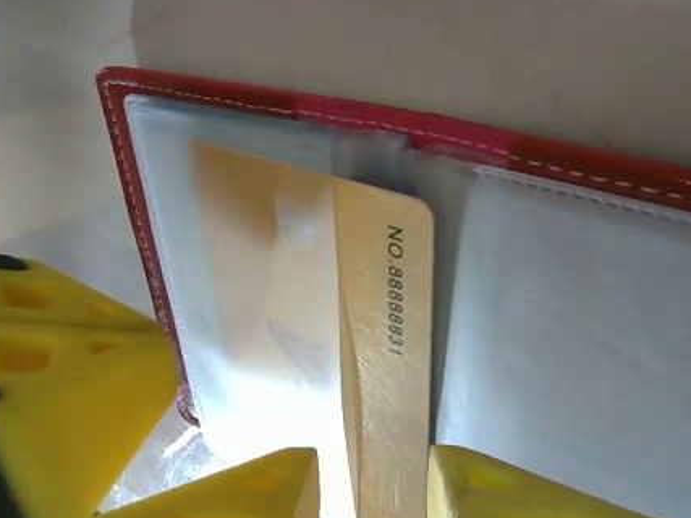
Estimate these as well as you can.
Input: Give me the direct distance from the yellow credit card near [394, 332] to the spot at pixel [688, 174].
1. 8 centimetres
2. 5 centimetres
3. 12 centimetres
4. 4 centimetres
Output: 2.
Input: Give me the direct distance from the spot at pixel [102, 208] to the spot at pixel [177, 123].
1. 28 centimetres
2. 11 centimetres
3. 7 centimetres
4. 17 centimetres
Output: 3.
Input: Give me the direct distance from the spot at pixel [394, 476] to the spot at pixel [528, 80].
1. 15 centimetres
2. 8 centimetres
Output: 2.
